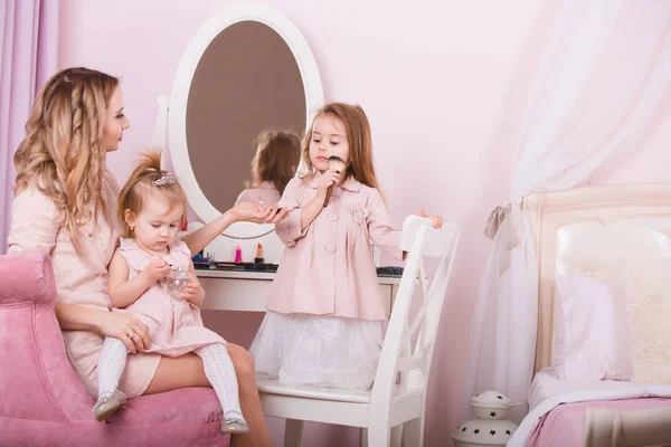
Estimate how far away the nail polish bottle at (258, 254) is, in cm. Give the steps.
Endpoints: (259, 243), (259, 263)
Physical size ≈ 7.7 cm
Size in pixels = 263 - 243 = 20 px
Focal length ≈ 890 px
Distance = focal length · physical size / size in pixels = 890 · 7.7 / 20 = 342.6 cm
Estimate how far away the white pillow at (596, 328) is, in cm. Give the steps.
Endpoints: (592, 276), (592, 379)
Physical size ≈ 34.4 cm
Size in pixels = 379 - 276 = 103 px
Distance = focal length · physical size / size in pixels = 890 · 34.4 / 103 = 297.2 cm
